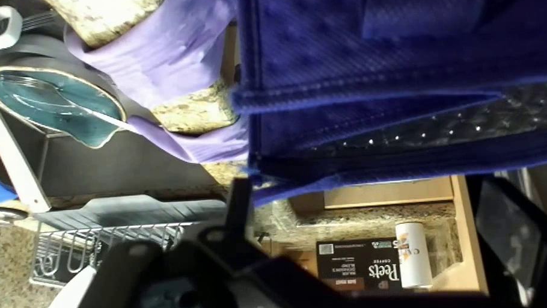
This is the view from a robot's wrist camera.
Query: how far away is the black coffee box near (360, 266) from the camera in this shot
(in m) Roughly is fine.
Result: 1.18 m
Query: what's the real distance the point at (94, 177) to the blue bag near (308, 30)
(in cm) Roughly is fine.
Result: 75 cm
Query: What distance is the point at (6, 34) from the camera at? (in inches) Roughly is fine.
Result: 21 in
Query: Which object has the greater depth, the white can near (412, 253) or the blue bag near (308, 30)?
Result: the white can
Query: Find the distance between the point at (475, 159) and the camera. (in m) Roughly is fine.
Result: 0.21 m
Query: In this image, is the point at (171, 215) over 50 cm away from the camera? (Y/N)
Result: Y
